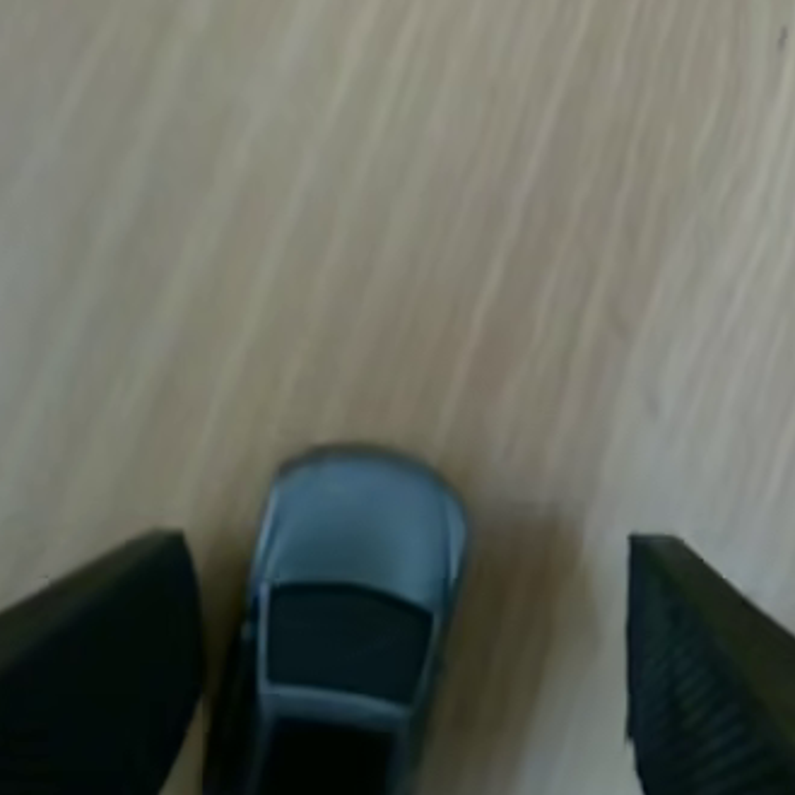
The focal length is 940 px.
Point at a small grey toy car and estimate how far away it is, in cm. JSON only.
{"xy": [362, 538], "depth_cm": 11.5}
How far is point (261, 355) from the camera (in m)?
0.130
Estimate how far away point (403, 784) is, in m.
0.108
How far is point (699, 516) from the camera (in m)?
0.140
